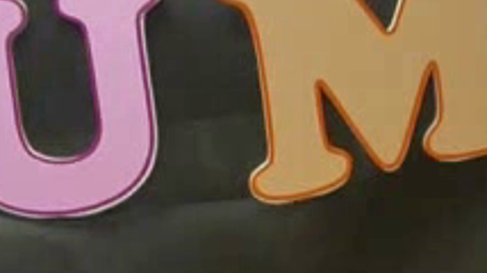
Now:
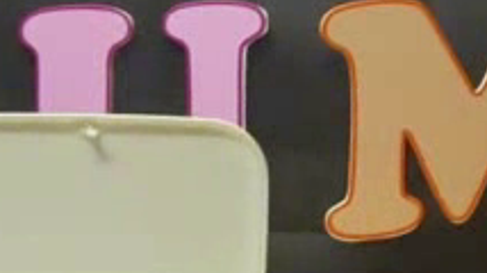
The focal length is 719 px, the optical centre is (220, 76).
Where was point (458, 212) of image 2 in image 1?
[389, 159]
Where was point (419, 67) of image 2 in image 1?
[324, 12]
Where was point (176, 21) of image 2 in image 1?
out of view
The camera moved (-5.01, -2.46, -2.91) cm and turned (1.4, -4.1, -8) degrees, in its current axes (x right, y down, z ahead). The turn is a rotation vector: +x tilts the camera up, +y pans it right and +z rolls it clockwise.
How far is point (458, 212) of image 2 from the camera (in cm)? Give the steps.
In image 1: (389, 159)
Lens distortion: too large to triangulate
Depth by eye ≈ 76.4 cm
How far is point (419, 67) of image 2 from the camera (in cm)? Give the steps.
In image 1: (324, 12)
Lens distortion: too large to triangulate
Depth by eye ≈ 79.4 cm
